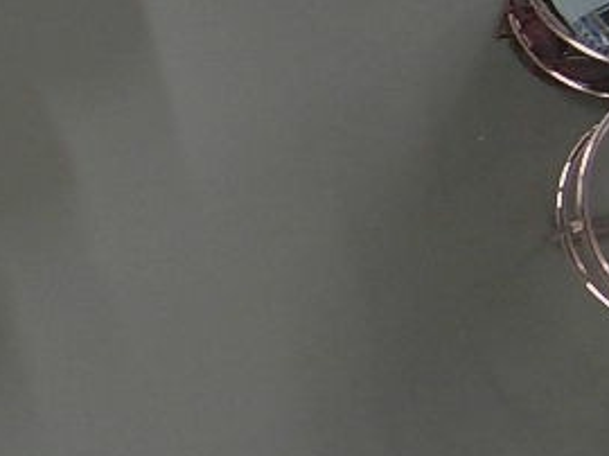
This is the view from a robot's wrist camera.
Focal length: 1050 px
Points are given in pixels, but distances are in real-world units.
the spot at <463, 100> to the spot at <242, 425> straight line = 17.2 centimetres
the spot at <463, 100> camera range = 46.4 centimetres
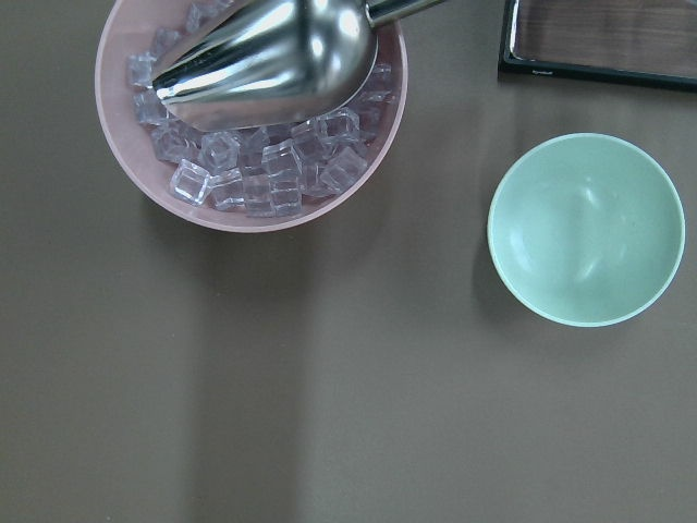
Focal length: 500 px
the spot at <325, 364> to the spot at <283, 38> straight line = 24.5 centimetres
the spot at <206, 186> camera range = 36.0 centimetres
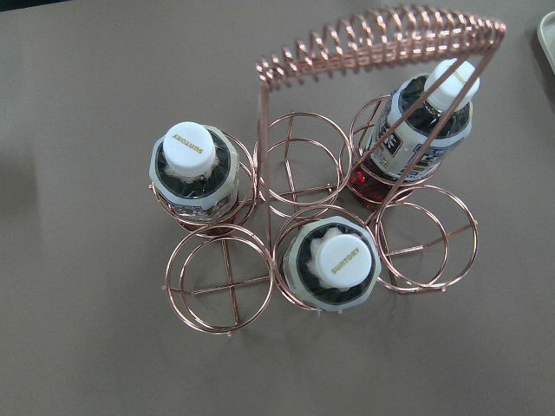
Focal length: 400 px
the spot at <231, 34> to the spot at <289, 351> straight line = 38.8 centimetres
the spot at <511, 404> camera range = 41.0 centimetres
